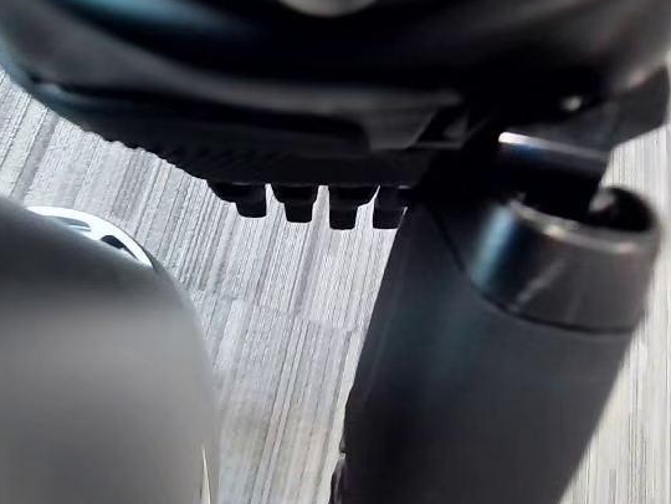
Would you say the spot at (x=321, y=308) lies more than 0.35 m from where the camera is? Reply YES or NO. YES
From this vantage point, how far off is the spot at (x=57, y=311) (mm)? 107
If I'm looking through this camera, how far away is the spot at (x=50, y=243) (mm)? 113
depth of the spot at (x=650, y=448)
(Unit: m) 0.873
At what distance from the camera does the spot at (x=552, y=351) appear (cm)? 4.3
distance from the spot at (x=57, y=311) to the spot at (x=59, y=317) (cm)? 0.2
